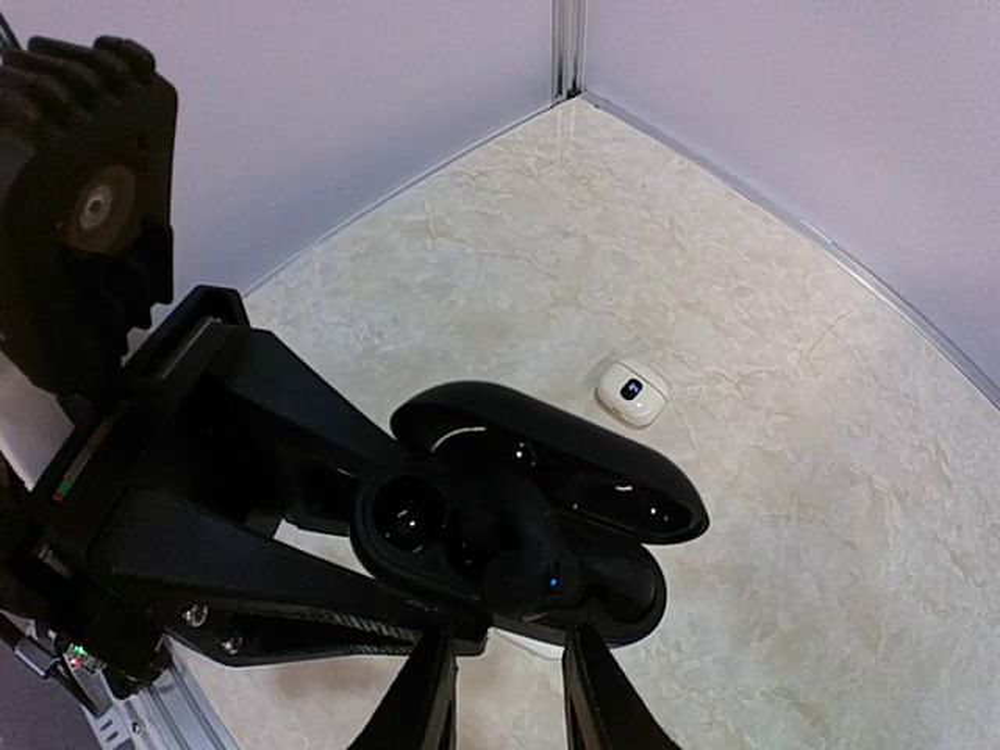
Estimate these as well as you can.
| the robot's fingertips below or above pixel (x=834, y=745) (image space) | Above. |
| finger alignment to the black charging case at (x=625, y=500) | Right: 0.9 inches; up: 0.9 inches. |
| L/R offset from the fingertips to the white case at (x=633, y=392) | Right: 4.0 inches. |
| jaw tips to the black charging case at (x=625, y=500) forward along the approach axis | 0.7 inches. |
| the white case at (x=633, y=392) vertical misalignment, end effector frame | Down: 3.7 inches. |
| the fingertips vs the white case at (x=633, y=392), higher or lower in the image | Lower. |
